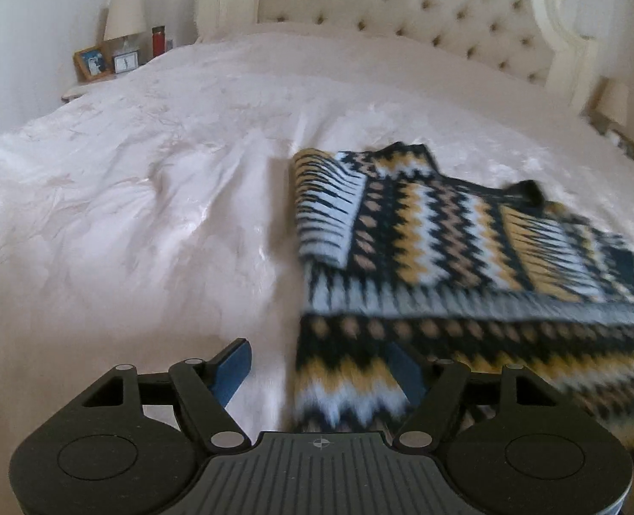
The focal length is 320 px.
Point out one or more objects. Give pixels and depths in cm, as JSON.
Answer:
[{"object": "bed", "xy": [153, 210], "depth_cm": 23.1}, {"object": "patterned knit sweater", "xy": [453, 243], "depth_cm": 24.2}]

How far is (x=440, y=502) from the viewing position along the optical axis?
40 millimetres

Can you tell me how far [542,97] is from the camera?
32.70 inches

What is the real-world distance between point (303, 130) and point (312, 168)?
11.3cm

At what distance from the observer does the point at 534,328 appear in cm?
18.4

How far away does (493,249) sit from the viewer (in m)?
0.24

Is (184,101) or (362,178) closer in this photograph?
(362,178)

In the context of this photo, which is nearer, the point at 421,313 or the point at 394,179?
the point at 421,313

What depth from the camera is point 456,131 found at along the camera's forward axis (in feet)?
1.51

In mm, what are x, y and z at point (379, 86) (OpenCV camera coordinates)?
(128, -356, 589)

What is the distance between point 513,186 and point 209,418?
417 mm

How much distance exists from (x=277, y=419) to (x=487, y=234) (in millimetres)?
232

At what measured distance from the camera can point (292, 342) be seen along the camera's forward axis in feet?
0.56

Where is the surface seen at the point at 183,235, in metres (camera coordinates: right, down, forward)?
(-0.096, -0.017, 0.217)

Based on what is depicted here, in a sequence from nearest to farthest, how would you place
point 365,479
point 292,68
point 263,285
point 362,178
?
point 365,479 → point 263,285 → point 362,178 → point 292,68

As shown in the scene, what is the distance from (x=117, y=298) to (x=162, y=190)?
4.53 inches

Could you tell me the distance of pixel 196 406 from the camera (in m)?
0.07

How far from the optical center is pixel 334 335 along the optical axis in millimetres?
175
